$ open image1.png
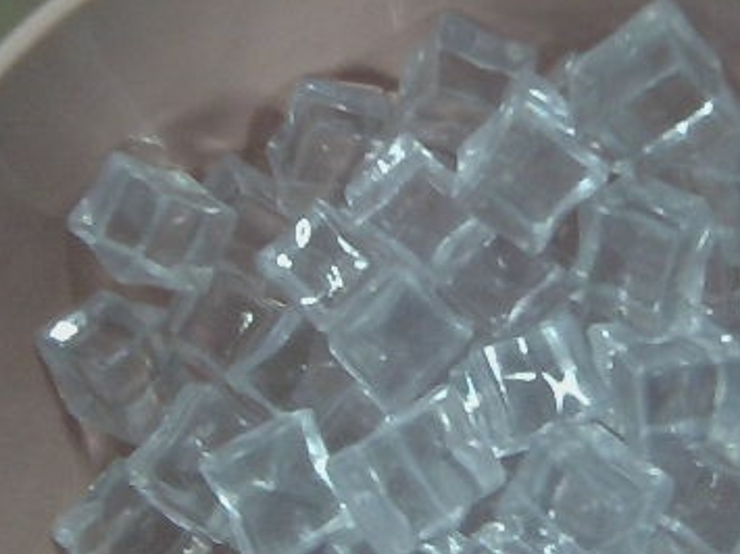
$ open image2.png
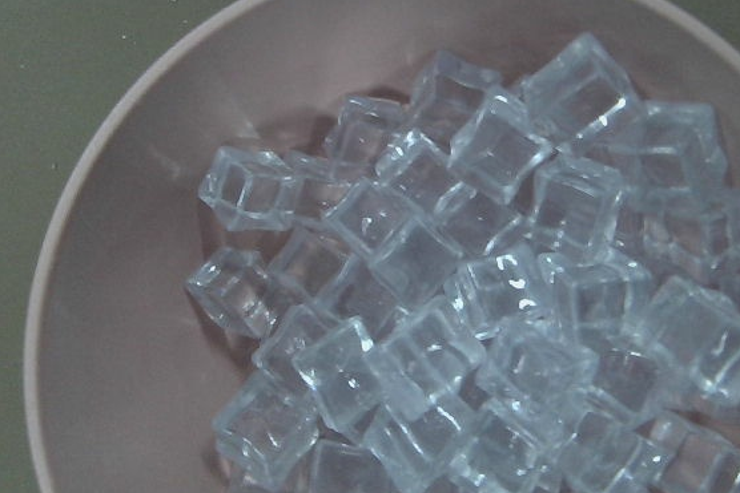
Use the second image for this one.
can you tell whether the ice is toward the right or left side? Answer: right
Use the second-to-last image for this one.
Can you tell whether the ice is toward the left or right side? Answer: left
